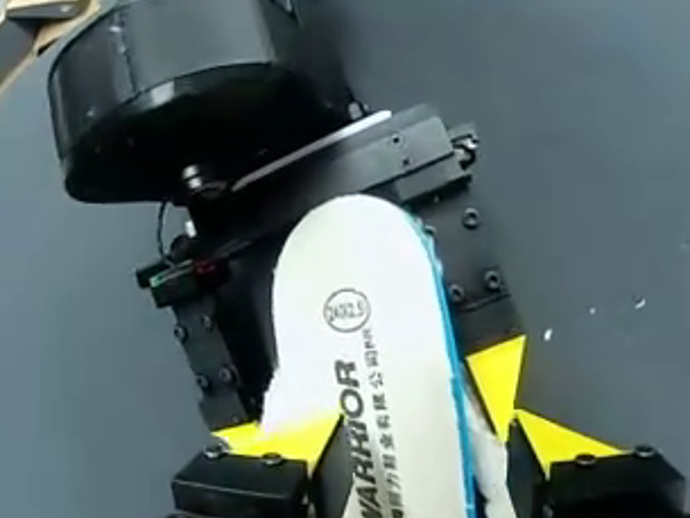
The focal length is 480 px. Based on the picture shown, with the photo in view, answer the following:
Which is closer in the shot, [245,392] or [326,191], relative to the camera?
[326,191]

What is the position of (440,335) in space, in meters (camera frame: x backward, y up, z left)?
(-0.113, -0.019, -0.023)

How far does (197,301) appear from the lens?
17.2 cm

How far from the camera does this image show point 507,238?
0.603 feet

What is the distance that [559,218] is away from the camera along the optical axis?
179 millimetres

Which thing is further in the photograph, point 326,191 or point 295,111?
point 326,191

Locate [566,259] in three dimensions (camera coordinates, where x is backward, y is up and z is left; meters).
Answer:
(-0.173, 0.000, -0.086)

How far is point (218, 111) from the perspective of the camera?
9.6cm

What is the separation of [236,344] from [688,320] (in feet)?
0.568

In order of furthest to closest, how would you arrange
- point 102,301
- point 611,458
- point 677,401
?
point 102,301 > point 677,401 > point 611,458

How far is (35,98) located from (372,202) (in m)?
0.417

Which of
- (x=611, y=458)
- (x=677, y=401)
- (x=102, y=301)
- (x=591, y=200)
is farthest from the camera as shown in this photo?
(x=102, y=301)

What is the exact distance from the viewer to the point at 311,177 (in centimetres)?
14.4

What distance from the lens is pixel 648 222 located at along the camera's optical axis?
0.542 feet

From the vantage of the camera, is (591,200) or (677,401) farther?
(591,200)

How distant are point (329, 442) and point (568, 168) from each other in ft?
0.500

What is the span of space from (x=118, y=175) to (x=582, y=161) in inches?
6.91

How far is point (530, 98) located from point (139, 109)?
178 mm

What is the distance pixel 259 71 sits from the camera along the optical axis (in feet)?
0.300

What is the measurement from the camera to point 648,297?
0.157m

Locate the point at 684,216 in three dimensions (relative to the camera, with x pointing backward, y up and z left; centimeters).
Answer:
(-16.0, 1.7, -13.8)

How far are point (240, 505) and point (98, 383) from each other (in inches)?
7.68

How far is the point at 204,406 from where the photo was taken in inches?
6.66
